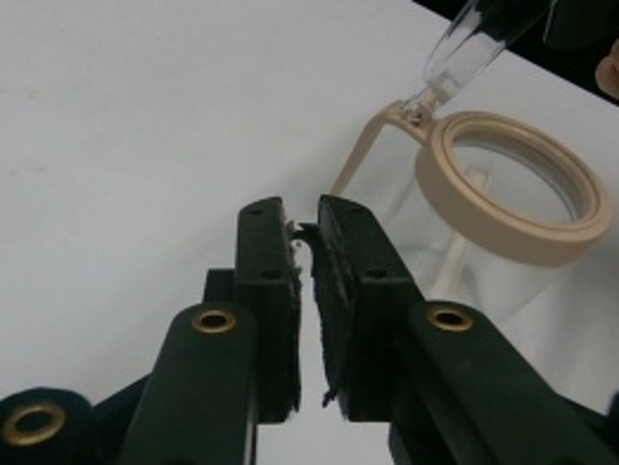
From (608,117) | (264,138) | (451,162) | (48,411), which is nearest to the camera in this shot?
(48,411)

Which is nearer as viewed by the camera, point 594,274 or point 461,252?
point 461,252

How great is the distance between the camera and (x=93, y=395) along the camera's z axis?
0.20 metres

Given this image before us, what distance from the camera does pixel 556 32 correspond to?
20.2cm

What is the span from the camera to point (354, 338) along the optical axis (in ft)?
0.27

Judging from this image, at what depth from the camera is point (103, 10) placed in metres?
0.39

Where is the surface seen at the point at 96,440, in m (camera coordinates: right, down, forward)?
(-0.025, 0.024, 0.057)

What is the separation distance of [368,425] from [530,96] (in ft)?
1.29

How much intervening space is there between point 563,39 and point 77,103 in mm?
263

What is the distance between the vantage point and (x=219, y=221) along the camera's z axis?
281 mm

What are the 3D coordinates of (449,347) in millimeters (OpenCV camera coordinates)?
(18, 15, 69)

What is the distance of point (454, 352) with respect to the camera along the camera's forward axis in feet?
0.23

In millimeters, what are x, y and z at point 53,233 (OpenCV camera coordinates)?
(-125, 1, 240)

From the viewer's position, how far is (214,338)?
7.0 centimetres

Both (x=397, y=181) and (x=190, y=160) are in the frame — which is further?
(x=397, y=181)

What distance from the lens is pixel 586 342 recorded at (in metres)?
0.31

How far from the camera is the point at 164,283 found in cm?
24.2

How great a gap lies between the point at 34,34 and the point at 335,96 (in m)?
0.22

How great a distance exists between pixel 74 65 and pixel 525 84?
1.340ft

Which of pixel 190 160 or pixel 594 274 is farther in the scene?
pixel 594 274

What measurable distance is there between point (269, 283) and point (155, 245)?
7.39 inches

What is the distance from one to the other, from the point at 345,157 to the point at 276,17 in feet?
0.62

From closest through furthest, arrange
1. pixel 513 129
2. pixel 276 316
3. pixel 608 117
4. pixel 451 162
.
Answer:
pixel 276 316 → pixel 451 162 → pixel 513 129 → pixel 608 117
